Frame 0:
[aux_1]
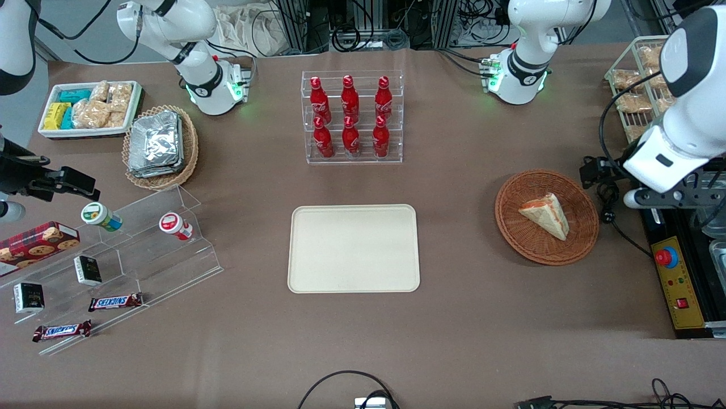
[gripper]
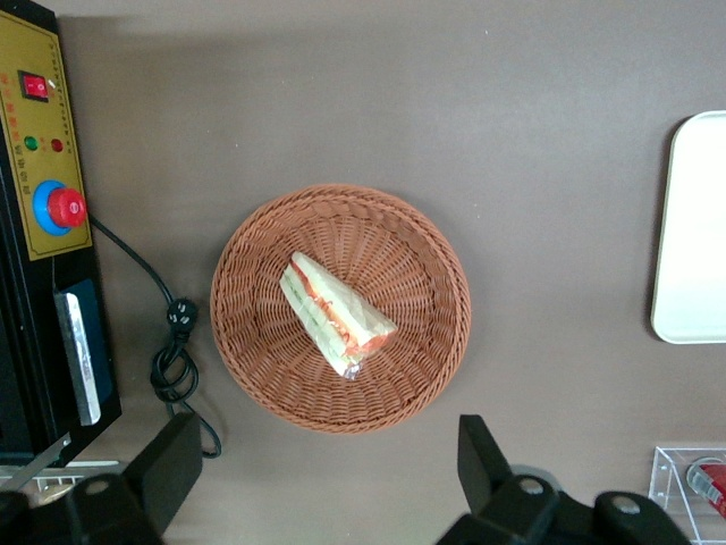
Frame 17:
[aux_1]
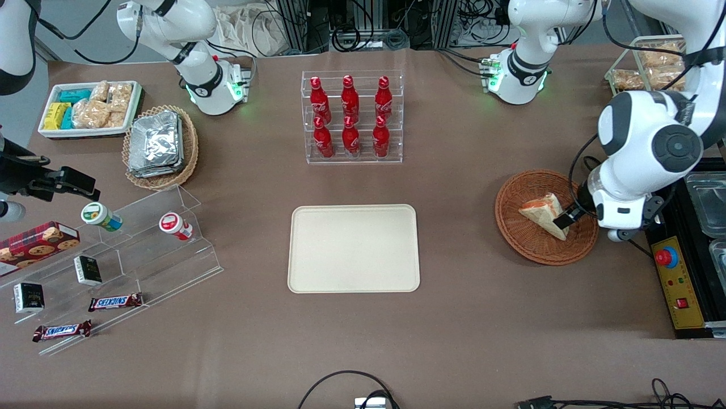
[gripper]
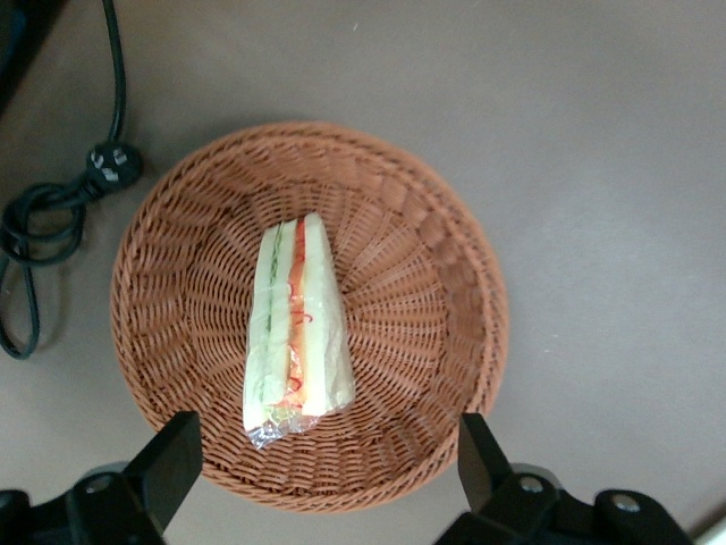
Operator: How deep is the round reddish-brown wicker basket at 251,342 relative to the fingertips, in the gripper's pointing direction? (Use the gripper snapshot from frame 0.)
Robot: 0.365 m.
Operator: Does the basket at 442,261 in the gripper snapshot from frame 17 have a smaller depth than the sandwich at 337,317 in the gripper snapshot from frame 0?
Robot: Yes.
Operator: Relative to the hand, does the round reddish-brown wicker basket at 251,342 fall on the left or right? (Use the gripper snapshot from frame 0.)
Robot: Left.
